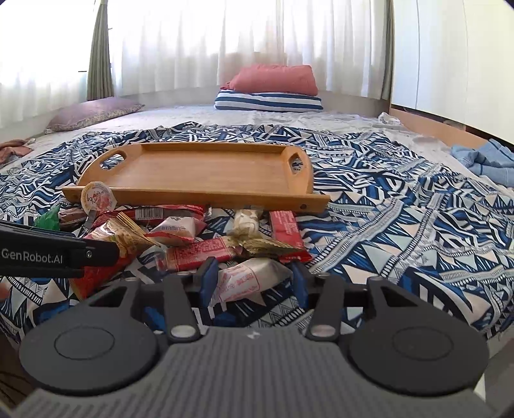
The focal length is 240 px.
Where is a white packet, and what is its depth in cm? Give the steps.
Location: (252, 276)
Edge pixels: (242, 262), (253, 293)
Apparent size = sqrt((253 - 242)^2 + (293 - 262)^2) = 33 px
Physical size ≈ 2.0 cm
Distance from the camera = focal length * physical size / apparent size = 240 * 2.0 / 33 = 14.5 cm
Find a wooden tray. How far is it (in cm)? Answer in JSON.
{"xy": [218, 174], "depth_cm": 38.0}
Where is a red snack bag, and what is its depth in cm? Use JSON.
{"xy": [177, 258], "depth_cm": 19.7}
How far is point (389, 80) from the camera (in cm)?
146.4
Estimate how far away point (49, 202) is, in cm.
28.1
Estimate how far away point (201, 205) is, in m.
0.281
